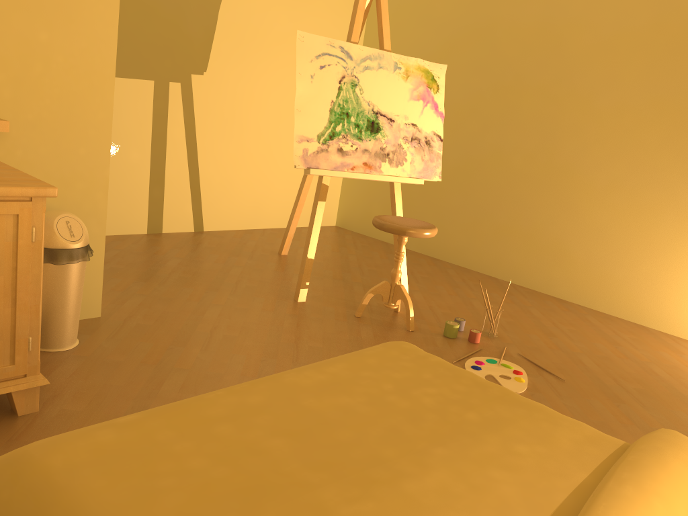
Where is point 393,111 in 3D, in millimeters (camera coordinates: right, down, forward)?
(291, -861, 3511)

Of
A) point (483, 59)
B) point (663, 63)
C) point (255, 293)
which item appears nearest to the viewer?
point (255, 293)

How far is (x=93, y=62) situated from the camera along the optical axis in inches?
93.7

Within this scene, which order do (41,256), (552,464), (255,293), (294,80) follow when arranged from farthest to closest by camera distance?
(294,80), (255,293), (41,256), (552,464)

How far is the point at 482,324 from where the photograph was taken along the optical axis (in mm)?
3257

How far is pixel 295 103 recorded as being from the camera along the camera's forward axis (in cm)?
316

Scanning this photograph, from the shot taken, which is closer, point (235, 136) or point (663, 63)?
point (663, 63)

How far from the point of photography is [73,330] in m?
2.34

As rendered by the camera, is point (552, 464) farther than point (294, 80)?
No

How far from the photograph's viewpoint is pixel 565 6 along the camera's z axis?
4.16 meters

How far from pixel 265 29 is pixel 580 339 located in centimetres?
320

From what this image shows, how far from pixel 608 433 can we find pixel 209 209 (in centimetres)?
331

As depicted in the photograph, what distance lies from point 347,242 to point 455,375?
11.8 ft

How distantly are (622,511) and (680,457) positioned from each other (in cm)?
32

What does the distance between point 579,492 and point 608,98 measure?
3517mm

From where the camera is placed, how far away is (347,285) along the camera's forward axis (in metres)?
3.80

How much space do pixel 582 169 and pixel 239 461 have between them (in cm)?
374

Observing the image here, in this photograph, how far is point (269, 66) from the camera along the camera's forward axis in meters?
4.72

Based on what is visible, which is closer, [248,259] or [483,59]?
[248,259]

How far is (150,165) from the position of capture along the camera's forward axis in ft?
13.8

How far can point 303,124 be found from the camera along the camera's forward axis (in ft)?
10.5

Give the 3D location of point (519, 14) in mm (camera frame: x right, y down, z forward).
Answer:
(1293, -1792, 4385)

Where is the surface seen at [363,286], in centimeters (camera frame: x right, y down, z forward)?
(13, 18, 385)
